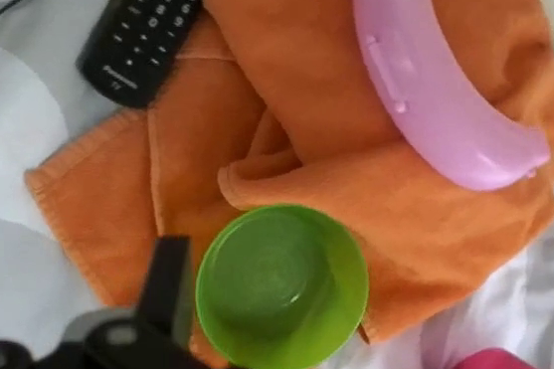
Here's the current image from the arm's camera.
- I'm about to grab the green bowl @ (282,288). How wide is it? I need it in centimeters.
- Somewhere near 12.5 centimeters.
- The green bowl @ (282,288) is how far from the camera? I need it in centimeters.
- About 54.0 centimeters.
